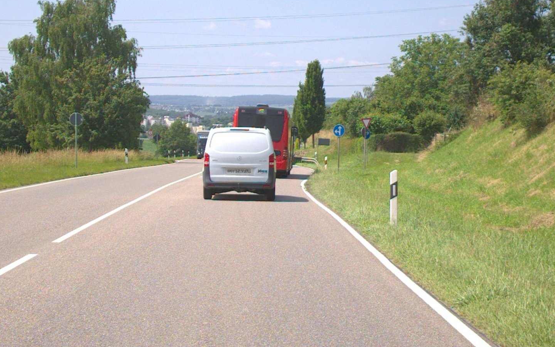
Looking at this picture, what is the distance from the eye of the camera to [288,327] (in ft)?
35.2

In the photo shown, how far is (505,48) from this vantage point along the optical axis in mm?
79136

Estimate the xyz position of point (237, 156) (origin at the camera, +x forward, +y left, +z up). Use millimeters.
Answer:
(32872, 997, 410)

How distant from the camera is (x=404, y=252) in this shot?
17.3 meters

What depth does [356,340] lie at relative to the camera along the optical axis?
1026 centimetres

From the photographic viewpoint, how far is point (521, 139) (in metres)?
42.6

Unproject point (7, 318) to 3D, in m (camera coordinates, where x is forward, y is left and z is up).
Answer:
(10.82, 2.21, -1.18)

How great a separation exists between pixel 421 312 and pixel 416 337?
5.32 feet

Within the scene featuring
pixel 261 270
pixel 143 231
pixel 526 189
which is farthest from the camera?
pixel 526 189

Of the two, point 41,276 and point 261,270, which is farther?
point 261,270

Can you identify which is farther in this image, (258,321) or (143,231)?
(143,231)

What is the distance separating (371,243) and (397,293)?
6339 millimetres

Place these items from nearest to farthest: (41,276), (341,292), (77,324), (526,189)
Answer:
(77,324)
(341,292)
(41,276)
(526,189)

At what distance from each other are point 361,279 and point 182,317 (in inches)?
152

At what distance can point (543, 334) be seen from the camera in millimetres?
9504

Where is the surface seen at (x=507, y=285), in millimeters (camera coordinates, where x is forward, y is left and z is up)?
(12461, -2160, -1043)

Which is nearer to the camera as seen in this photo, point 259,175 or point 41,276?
point 41,276

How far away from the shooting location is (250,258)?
16.8 m

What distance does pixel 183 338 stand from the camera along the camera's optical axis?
10074mm

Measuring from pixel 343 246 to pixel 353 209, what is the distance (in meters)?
8.63

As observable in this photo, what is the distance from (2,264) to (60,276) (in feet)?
4.79

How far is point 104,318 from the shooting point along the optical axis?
11.1m

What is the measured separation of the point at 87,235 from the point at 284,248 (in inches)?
131
